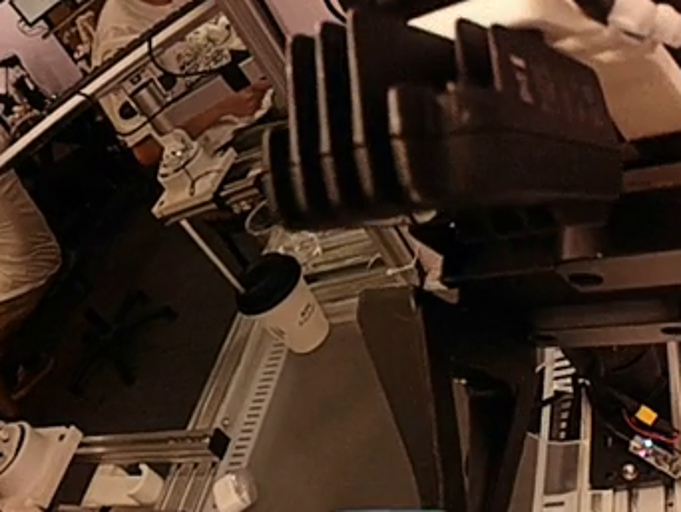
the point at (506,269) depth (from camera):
160 mm.
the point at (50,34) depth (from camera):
3681 mm.
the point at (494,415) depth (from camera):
184 mm.
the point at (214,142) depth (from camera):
1374 mm.
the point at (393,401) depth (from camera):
161 mm.
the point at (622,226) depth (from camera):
130 mm.
